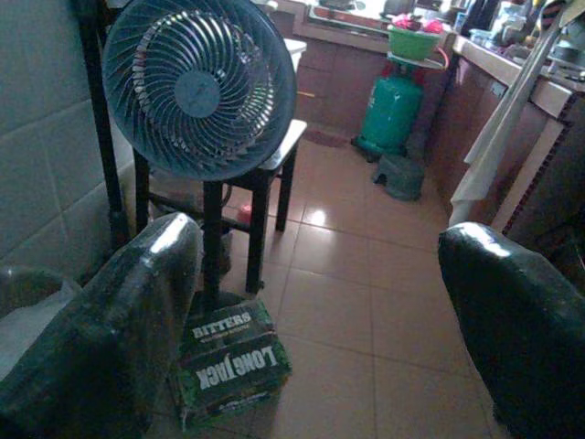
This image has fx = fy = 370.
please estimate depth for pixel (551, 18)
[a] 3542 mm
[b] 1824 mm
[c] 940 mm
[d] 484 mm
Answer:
c
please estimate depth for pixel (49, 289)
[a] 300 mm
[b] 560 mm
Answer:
b
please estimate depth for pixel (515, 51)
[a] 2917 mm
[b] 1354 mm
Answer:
b
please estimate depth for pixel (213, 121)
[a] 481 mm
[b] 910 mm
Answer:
a
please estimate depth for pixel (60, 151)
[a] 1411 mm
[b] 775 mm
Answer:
b
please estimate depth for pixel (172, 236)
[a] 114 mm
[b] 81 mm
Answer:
b
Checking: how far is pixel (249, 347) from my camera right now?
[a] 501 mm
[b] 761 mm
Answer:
b
